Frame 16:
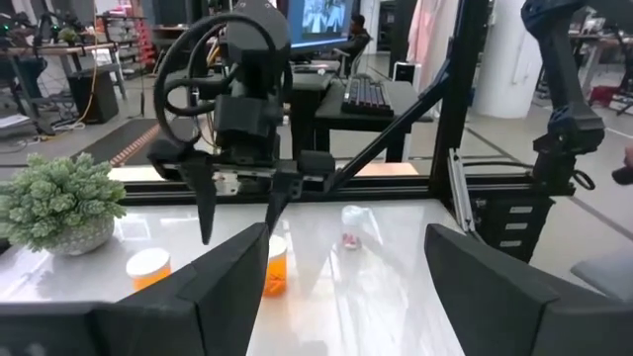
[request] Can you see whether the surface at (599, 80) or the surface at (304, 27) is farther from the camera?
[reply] surface at (599, 80)
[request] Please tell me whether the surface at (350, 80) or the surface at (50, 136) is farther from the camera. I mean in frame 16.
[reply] surface at (50, 136)
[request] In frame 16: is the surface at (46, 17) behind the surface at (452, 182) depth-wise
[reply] yep
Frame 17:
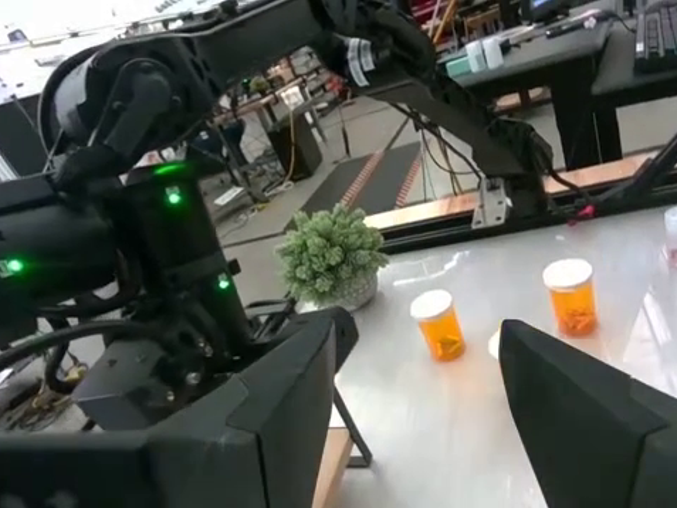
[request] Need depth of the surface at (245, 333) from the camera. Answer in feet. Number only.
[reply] 1.0
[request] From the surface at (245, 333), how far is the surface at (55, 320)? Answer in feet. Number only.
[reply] 0.3
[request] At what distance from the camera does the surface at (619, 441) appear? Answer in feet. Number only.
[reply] 0.2
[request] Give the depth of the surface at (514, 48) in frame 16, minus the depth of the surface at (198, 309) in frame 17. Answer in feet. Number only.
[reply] 10.8
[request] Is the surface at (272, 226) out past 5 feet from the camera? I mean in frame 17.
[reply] yep
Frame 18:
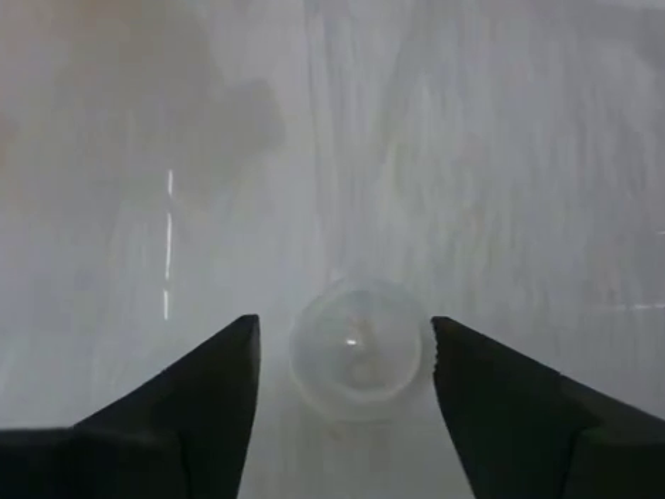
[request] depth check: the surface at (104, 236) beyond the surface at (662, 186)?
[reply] nope
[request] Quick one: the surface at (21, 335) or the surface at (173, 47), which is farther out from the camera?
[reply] surface at (173, 47)
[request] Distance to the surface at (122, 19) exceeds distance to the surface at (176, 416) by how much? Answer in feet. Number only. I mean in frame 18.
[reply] 0.5
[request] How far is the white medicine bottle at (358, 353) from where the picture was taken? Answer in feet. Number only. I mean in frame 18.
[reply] 0.6
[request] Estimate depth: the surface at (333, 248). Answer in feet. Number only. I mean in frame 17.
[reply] 2.0
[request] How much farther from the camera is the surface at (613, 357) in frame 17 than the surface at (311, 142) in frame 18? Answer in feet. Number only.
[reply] 0.7
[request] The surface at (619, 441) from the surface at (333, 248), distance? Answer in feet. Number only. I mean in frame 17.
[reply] 1.8
